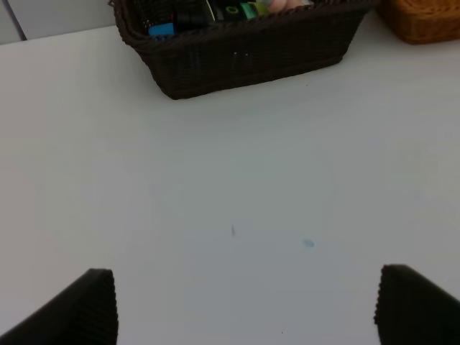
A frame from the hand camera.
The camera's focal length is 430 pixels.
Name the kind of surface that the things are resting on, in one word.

Table

how far is the dark basket located at column 244, row 50 in front of gripper along the direction its pointing

I'd say 38.4 centimeters.

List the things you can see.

A dark woven basket with assorted items in it, part of an orange-brown basket, a white surface and two dark gripper fingers are in view.

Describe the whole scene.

A mostly empty white surface fills the view, with a few small bluish marks near its middle. At the top edge there is a dark brown woven basket holding assorted items, and part of a lighter orange-brown basket shows in the top right corner. Two dark gripper fingers reach in from the bottom corners.

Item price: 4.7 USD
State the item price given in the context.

The item price is 4.7 USD.

